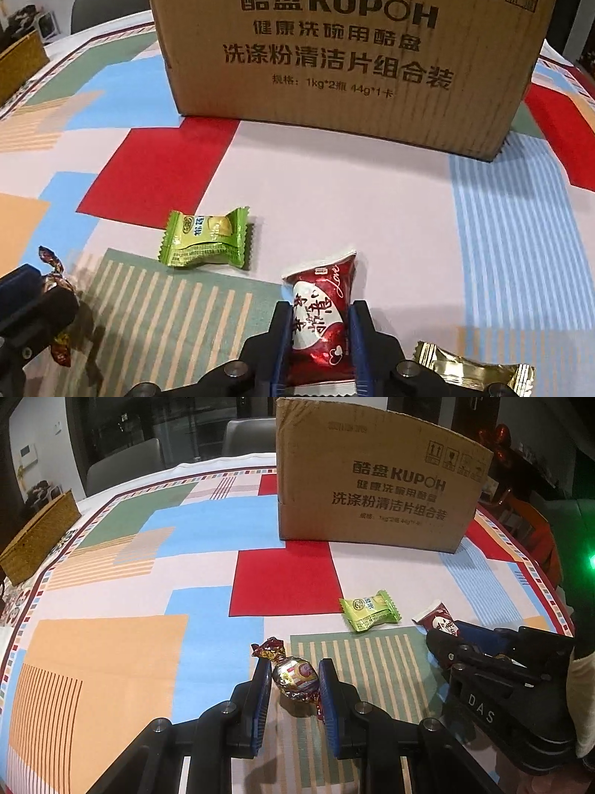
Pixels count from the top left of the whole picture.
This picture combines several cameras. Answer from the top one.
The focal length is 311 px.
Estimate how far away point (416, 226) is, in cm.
15.7
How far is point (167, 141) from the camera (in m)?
0.20
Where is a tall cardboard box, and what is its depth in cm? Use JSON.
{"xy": [347, 31], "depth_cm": 13.7}
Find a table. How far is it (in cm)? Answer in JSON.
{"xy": [542, 232], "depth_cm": 15.5}
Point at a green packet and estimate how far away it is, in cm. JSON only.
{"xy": [205, 240], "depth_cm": 13.6}
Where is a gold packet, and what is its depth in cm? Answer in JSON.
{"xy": [472, 368], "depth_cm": 11.0}
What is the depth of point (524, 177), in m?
0.18
